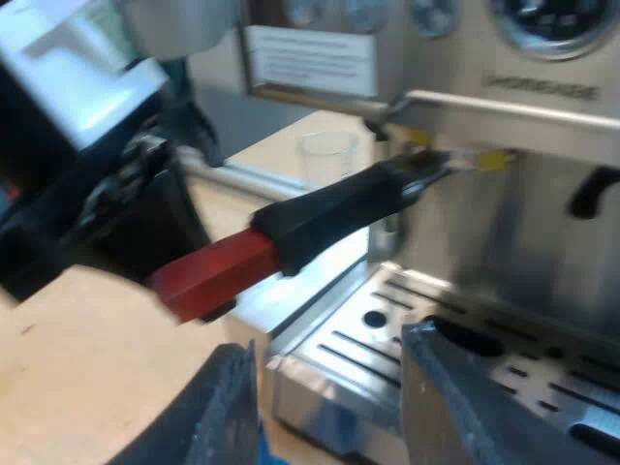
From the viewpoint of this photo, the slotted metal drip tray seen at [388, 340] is 38.7 cm away.
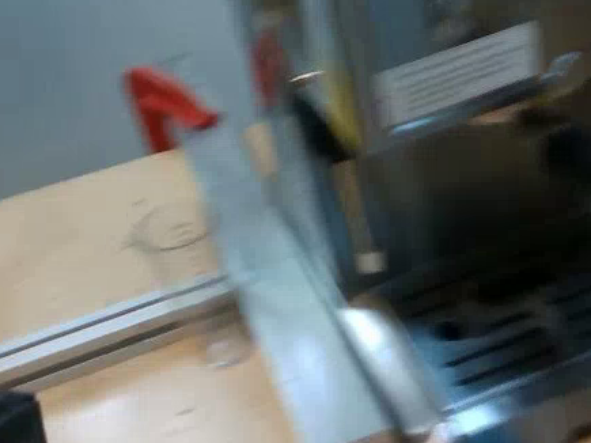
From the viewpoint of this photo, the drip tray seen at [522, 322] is 48.0 cm away.
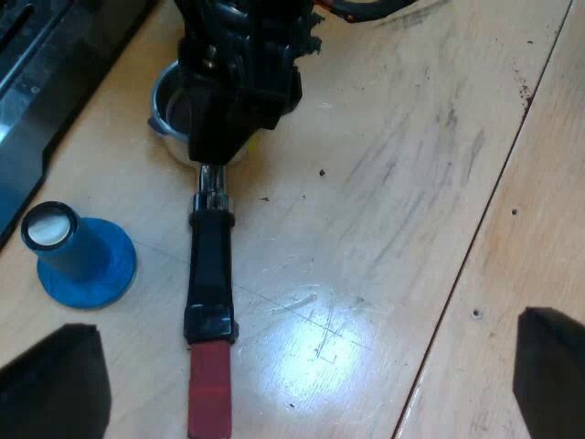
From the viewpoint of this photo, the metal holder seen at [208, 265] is 29.3 cm away.
